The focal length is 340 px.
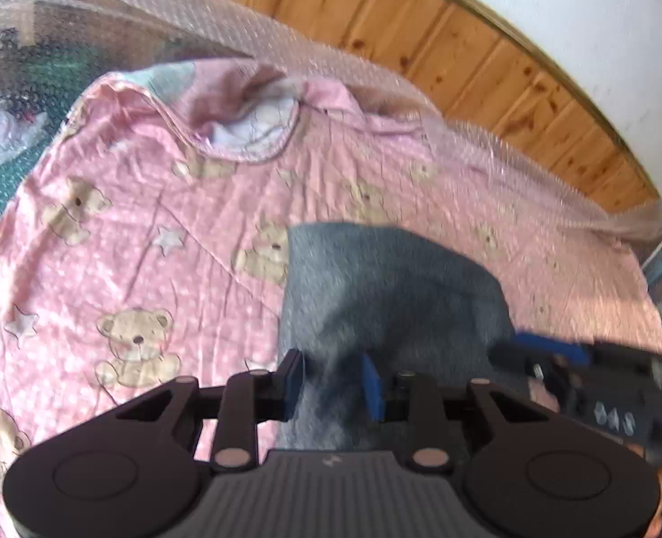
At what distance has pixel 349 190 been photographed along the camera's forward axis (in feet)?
1.110

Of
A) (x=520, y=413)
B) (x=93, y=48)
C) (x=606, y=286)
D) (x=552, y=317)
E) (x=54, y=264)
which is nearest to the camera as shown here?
(x=520, y=413)

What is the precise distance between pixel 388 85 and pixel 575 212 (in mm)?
490

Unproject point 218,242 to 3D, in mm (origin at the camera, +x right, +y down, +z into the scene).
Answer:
(-87, -21, 249)

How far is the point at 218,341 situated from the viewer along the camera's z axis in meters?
0.209

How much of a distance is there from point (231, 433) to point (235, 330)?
6.25 inches

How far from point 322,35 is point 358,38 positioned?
1.78 inches

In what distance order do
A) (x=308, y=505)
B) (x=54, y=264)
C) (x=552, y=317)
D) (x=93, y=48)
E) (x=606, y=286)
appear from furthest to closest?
(x=606, y=286) > (x=552, y=317) > (x=93, y=48) > (x=54, y=264) > (x=308, y=505)

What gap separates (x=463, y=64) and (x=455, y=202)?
0.658 ft

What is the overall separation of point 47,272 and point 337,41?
1.283ft

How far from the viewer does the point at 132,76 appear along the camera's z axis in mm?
220

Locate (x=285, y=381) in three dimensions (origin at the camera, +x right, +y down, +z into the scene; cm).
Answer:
(-1.5, 3.7, 10.4)

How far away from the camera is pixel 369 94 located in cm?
38.5

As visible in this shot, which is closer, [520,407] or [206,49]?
[520,407]

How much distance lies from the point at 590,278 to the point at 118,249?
0.731m

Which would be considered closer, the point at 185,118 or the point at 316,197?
the point at 185,118

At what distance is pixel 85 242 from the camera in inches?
7.86

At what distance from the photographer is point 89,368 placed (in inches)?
6.36

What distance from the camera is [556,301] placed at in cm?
40.5

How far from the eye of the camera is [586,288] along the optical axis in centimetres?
48.0

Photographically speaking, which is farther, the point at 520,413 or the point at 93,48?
the point at 93,48

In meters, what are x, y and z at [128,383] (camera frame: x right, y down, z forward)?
(-0.126, 0.070, 0.170)

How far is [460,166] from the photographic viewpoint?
46.5 centimetres
